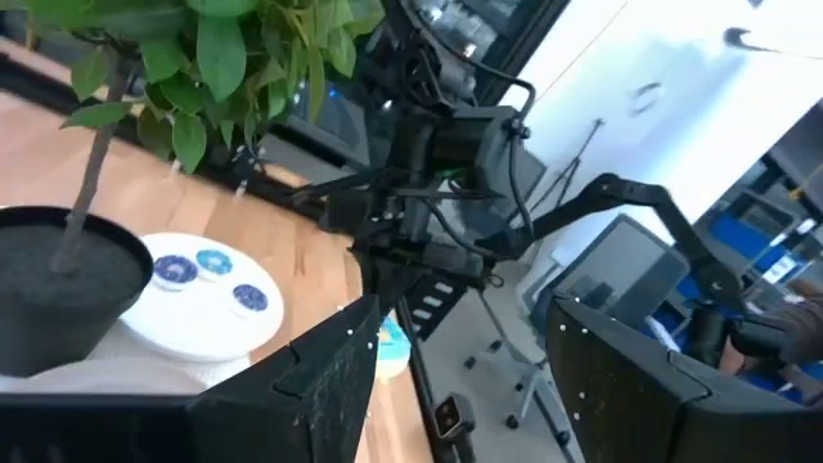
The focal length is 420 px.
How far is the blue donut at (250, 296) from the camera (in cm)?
51.9
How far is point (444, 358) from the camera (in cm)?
226.6
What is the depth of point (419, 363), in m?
0.639
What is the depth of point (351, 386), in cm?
7.9
